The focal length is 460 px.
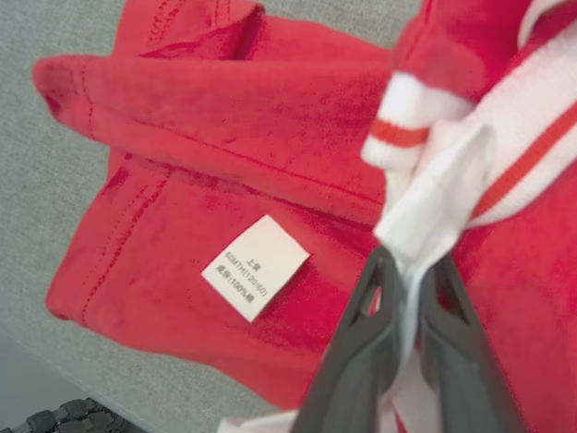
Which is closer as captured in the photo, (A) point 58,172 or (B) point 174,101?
(B) point 174,101

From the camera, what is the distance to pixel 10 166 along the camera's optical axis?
240 millimetres

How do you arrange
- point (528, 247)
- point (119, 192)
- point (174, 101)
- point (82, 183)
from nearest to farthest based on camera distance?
point (528, 247) → point (174, 101) → point (119, 192) → point (82, 183)

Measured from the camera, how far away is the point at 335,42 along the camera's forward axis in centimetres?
16.2

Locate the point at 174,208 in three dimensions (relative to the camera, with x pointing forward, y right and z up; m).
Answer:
(0.184, -0.042, 0.003)

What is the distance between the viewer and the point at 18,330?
24.7 cm

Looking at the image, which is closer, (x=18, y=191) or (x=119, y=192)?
(x=119, y=192)

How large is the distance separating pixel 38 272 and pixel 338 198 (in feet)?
0.520

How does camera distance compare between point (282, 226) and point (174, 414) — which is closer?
point (282, 226)

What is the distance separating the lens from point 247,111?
0.507 ft

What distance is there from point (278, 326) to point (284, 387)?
2.2cm

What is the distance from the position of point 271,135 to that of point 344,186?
3.0 centimetres

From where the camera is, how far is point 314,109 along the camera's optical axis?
151 mm

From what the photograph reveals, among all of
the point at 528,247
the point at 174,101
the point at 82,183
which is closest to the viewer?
the point at 528,247

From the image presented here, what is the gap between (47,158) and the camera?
0.755 ft

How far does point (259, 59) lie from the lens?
167mm

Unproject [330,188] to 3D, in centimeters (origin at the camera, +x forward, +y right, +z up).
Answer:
(15.4, 1.4, 0.9)

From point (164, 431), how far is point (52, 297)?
0.245 ft

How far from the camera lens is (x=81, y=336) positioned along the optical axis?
0.228 meters

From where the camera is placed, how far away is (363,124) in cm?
14.8

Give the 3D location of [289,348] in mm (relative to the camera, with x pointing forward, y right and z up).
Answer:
(163, 1, -46)

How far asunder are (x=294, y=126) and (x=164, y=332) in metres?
0.089

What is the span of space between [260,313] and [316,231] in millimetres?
35
